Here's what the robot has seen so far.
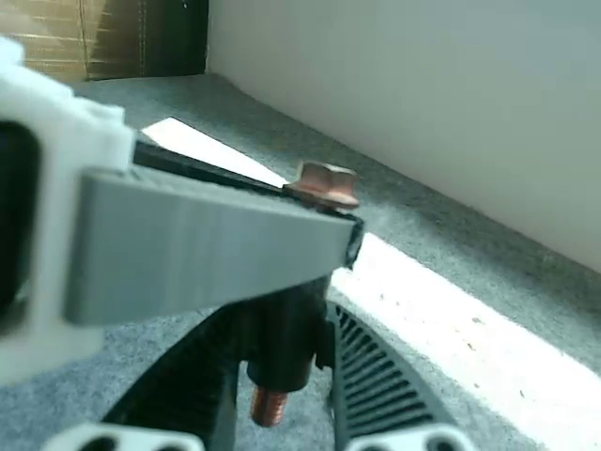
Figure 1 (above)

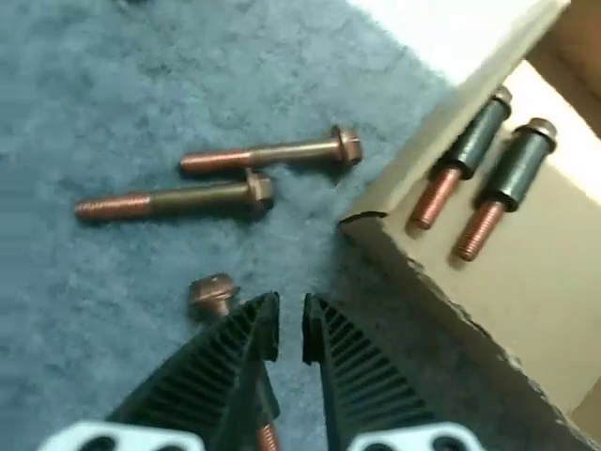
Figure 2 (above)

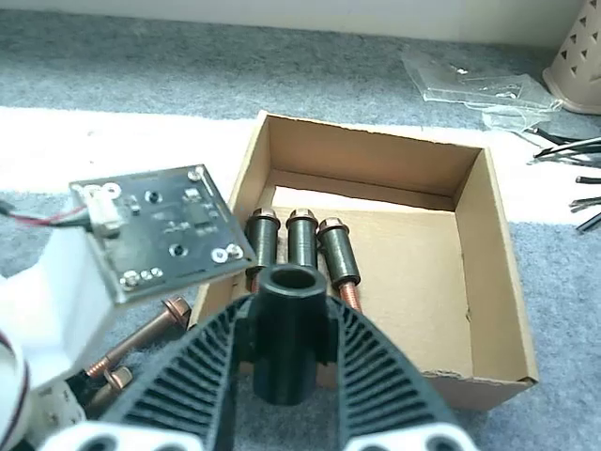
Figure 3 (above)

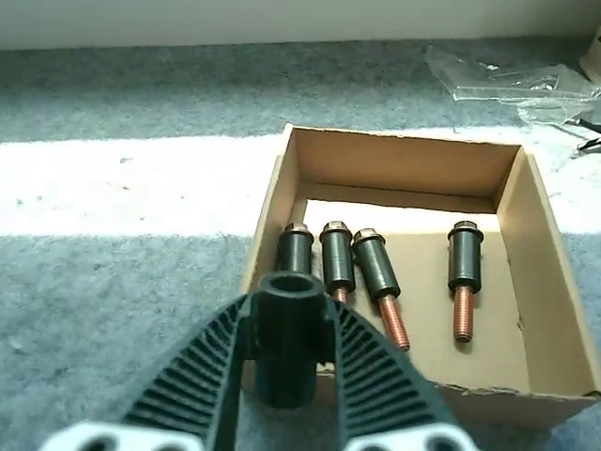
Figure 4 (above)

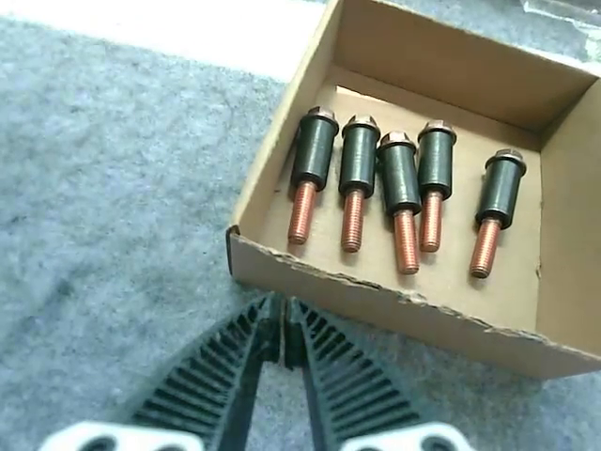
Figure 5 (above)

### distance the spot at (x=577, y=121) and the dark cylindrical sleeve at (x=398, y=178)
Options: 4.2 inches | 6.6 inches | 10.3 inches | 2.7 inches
4.2 inches

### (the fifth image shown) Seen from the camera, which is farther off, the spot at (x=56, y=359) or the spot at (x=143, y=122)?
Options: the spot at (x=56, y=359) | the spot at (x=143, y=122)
the spot at (x=143, y=122)

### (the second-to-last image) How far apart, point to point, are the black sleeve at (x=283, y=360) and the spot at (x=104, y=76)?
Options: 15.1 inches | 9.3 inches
15.1 inches

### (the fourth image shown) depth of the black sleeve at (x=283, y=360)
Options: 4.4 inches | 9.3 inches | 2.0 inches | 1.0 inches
4.4 inches

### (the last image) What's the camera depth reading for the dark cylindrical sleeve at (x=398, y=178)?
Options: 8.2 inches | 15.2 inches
8.2 inches

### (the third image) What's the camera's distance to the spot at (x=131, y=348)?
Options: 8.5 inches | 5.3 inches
8.5 inches

